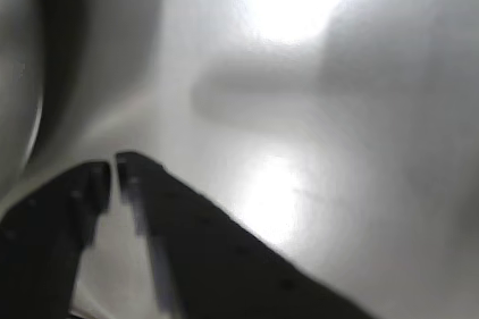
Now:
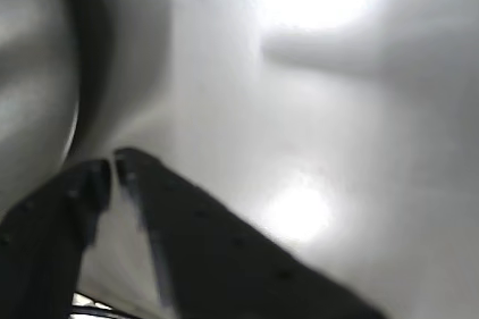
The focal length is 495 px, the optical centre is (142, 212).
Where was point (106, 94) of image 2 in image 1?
[76, 88]
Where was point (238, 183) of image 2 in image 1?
[234, 202]
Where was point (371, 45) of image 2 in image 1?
[416, 48]
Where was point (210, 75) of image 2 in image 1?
[207, 71]
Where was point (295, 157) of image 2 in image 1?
[307, 176]
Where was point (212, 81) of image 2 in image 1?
[209, 78]
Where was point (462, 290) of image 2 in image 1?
out of view
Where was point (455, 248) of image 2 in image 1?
out of view
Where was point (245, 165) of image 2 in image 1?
[244, 181]
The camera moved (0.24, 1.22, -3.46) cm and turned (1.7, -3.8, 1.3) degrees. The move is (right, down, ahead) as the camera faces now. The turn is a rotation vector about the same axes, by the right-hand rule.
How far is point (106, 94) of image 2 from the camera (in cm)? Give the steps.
In image 1: (76, 88)
Lens distortion: small
Without the rotation = (76, 88) rotated by (-1.7, 3.8, -1.3) degrees = (107, 105)
Shift in y = 105 - 94 = 11 px
Pixels from centre = 105 - 212 = -107 px
Depth = (focal length * move down - pixels from centre * move ahead) / shift = (495 * 1.22 - (-107) * (-3.46)) / 11 = (603.9 - 370.22) / 11 = 233.68 / 11 = 21.2 cm
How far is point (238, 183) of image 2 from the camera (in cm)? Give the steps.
In image 1: (234, 202)
Lens distortion: small
Without the rotation = (234, 202) rotated by (-1.7, 3.8, -1.3) degrees = (268, 214)
Shift in y = 214 - 183 = 31 px
Pixels from centre = 214 - 212 = 2 px
Depth = (focal length * move down - pixels from centre * move ahead) / shift = (495 * 1.22 - 2 * (-3.46)) / 31 = (603.9 - (-6.92)) / 31 = 610.82 / 31 = 19.7 cm
